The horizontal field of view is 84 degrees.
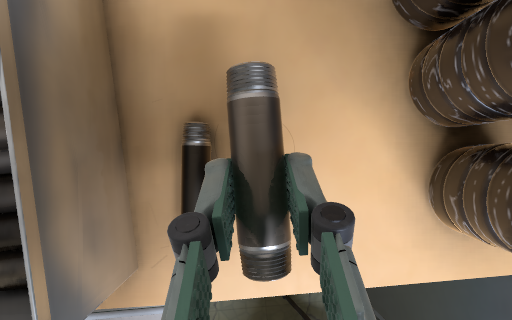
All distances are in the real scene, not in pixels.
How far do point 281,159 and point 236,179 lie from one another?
23 millimetres

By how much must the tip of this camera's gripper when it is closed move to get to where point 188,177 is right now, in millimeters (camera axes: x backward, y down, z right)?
(-63, -3, -49)

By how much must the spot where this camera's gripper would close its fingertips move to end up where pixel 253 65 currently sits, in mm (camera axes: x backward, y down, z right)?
(4, -59, -3)

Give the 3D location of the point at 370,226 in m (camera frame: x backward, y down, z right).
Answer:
(-0.220, 0.051, 0.088)

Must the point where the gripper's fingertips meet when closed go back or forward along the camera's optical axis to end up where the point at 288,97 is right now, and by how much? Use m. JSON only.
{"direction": "forward", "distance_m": 0.084}

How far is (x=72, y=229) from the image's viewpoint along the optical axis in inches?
5.90

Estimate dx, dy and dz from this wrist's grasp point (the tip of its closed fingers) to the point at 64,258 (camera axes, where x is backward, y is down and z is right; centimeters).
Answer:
(-0.6, 3.3, -9.7)

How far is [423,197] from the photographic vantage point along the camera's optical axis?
220 mm

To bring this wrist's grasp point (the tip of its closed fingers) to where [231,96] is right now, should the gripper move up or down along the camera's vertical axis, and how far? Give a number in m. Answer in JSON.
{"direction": "up", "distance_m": 0.046}

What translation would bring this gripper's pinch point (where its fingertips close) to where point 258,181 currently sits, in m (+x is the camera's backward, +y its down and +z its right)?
(0.006, -0.006, -0.001)

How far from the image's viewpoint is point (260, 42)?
219mm

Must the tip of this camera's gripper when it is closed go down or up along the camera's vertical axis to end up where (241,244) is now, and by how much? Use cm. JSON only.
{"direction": "down", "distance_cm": 2.4}

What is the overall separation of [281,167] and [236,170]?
0.070 feet

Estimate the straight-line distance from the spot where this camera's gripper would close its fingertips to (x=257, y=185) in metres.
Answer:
0.007

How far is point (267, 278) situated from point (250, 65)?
0.098m

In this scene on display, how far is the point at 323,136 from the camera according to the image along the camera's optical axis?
0.219 meters

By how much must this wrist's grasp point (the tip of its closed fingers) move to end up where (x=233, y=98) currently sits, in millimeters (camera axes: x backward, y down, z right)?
(2, -44, -13)

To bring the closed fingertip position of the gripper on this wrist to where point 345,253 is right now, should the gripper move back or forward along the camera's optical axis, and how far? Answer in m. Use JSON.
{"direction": "back", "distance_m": 0.049}

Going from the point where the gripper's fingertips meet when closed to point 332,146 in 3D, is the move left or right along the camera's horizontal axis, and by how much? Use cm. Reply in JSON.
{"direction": "right", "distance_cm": 5.7}

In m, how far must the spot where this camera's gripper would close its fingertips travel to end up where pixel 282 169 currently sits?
0.015
